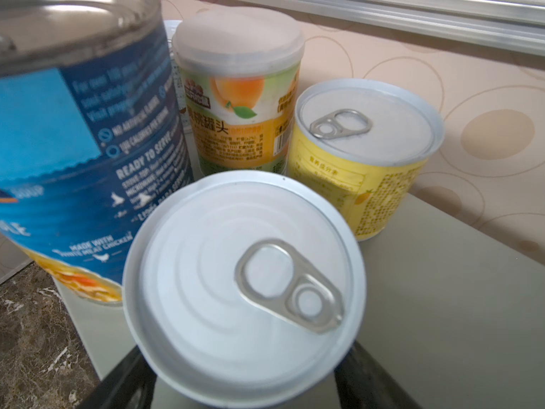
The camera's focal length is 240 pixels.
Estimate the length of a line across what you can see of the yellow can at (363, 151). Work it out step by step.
Physical size ~ 7.1 cm
Edges: (296, 106), (412, 184)
Size in pixels = sqrt((412 - 296)**2 + (184 - 106)**2) = 140 px
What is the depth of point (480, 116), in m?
0.27
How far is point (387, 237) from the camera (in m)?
0.15
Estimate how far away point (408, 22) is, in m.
0.23
